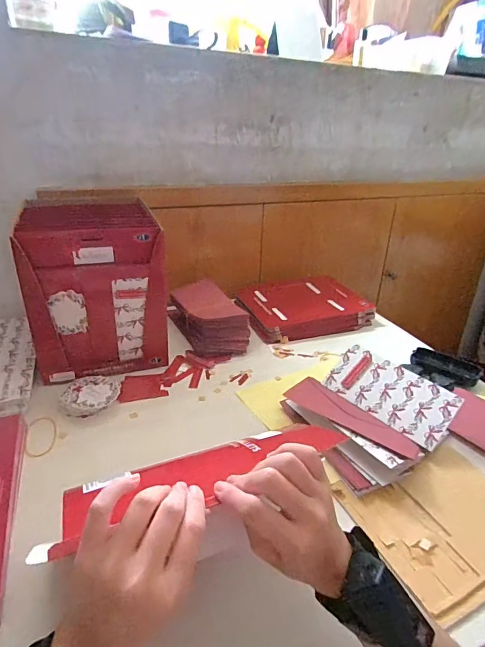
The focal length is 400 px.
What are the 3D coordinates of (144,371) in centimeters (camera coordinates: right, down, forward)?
(-16.6, 8.1, 67.5)

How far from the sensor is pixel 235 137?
0.852 meters

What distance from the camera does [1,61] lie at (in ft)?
2.164

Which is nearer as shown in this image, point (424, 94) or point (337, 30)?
point (424, 94)

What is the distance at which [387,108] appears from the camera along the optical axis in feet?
3.181

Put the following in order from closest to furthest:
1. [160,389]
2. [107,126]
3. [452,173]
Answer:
[160,389], [107,126], [452,173]

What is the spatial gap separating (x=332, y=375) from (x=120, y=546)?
0.429 meters

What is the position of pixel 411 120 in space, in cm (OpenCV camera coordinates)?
(42.4, -51.1, 99.9)

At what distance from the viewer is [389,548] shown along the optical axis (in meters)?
0.413

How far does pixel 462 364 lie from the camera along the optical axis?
700mm

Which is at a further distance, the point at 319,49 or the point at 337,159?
the point at 319,49

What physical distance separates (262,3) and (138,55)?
27.26 inches

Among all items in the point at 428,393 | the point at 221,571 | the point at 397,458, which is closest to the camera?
the point at 221,571

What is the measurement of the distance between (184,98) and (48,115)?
0.253 metres

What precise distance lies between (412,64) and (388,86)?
0.164 metres

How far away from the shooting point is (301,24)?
119.9 centimetres

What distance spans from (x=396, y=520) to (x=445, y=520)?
0.179 ft

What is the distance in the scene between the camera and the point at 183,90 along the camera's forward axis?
30.42 inches

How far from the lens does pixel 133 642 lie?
0.229 m

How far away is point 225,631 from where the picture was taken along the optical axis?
0.319m

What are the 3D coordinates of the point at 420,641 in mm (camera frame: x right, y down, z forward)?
(116, 207, 258)

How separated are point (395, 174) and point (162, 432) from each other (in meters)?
0.910

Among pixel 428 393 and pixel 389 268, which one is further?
pixel 389 268
